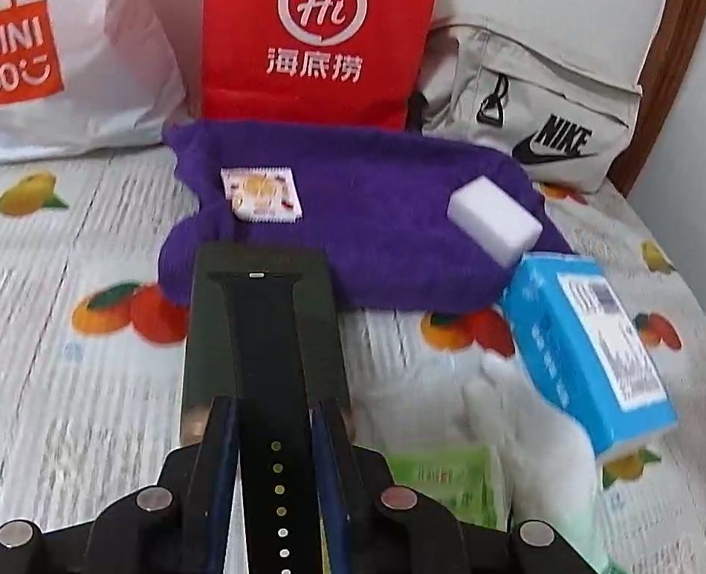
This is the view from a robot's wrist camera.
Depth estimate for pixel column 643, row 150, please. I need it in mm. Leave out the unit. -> 691
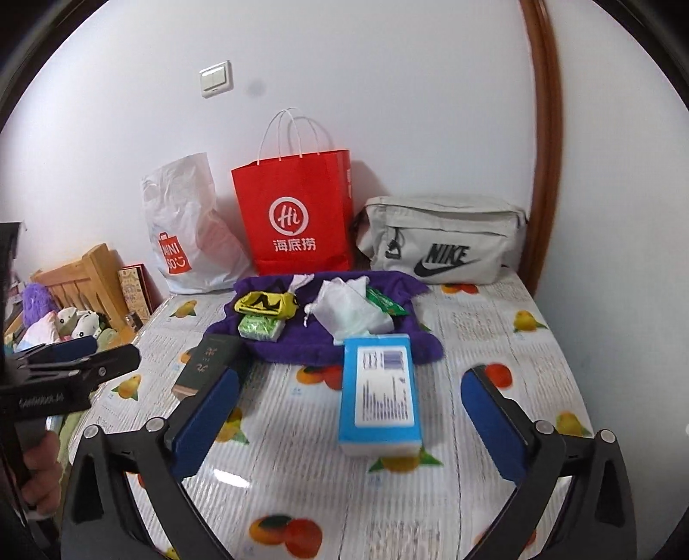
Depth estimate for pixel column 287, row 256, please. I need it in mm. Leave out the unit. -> 572
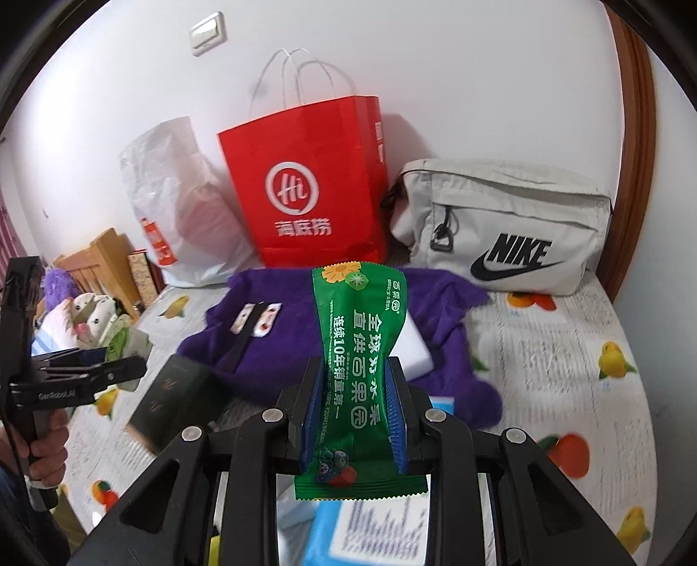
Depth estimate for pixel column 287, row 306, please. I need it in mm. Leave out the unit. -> 393
